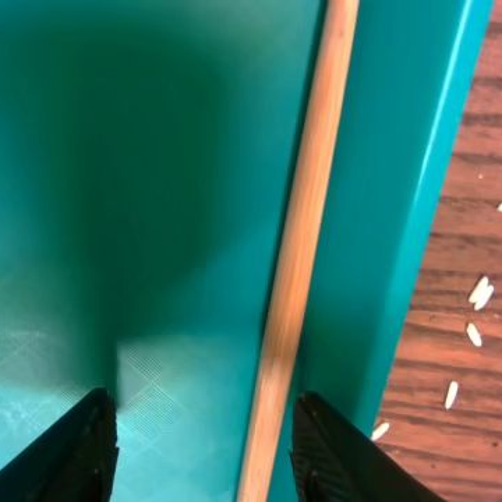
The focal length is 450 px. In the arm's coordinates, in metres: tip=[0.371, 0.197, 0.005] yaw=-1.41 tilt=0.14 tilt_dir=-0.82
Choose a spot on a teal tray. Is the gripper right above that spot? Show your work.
Teal tray: pixel (28, 152)
Spot straight below the gripper: (198, 394)
Offset right in the picture ≈ -0.031 m
Offset up in the picture ≈ 0.053 m
Picture right, in the arm's axes = (cos(yaw), sin(yaw)) = (cos(-1.41), sin(-1.41)) = (0.160, -0.987)
Picture up, in the arm's axes = (-sin(yaw), cos(yaw)) = (0.987, 0.160)
Move = offset right * picture right + offset up * picture up = -0.031 * (0.160, -0.987) + 0.053 * (0.987, 0.160) = (0.047, 0.039) m
New position = tip + move = (0.371, 0.197) + (0.047, 0.039) = (0.418, 0.236) m
Distance to move = sqrt(0.047^2 + 0.039^2) = 0.061 m
Lined up (within 0.02 m)? 0.061 >= 0.02, so no
